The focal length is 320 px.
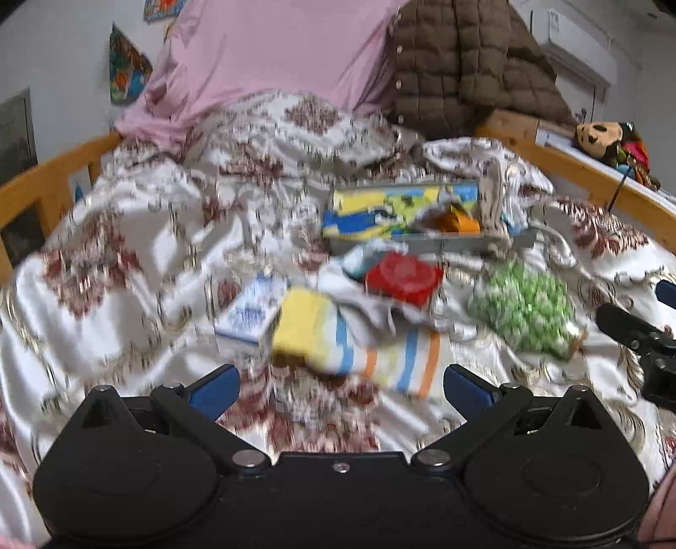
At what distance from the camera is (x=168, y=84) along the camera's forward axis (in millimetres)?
707

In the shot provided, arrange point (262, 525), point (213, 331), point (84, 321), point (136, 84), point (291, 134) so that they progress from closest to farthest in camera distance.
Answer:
point (262, 525)
point (84, 321)
point (213, 331)
point (291, 134)
point (136, 84)

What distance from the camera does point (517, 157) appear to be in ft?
2.300

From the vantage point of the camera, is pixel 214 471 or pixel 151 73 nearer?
pixel 214 471

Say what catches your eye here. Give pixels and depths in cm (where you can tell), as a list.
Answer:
- white box (249, 315): 32.5 cm
- wall air conditioner (579, 47)
- striped cloth (351, 342): 30.3 cm
- tray (423, 243): 47.8 cm
- patterned satin quilt (140, 237): 34.5 cm
- wooden-framed bed (55, 169)

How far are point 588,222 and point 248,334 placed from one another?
1.956 ft

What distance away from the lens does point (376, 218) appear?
612 mm

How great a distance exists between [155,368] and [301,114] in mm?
814

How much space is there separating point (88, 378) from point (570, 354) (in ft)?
1.640

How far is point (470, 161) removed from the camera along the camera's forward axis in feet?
2.593

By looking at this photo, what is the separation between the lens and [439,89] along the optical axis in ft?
2.899

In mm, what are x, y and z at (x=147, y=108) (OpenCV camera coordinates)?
(-655, -605, 767)

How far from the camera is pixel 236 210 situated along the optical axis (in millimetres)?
552

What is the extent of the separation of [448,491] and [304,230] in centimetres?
54.2

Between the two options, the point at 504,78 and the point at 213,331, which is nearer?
the point at 213,331

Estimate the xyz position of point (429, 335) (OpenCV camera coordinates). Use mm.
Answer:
(90, 48, 321)

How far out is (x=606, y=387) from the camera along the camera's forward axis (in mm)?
266

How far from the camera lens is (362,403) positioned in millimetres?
256
